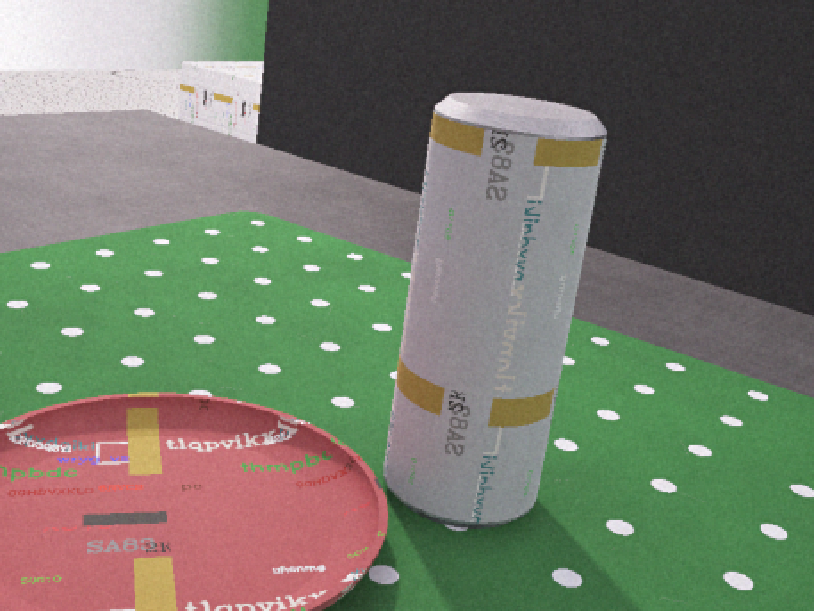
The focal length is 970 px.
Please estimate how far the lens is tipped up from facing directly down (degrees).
Approx. 71°

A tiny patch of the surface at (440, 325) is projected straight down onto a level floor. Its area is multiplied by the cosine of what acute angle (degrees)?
Approx. 90°

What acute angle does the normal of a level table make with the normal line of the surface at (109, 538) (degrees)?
Approx. 0°

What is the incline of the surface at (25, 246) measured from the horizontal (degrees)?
Approx. 1°

